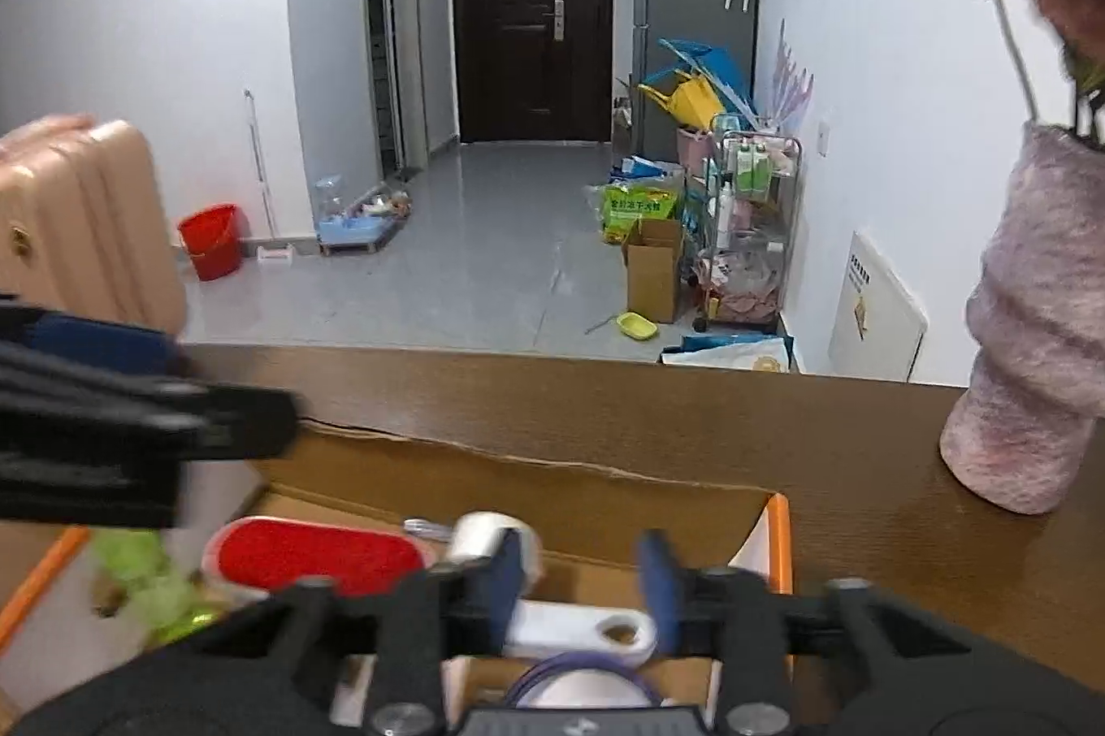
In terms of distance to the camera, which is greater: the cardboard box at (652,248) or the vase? the cardboard box
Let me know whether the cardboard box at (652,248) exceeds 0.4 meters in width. no
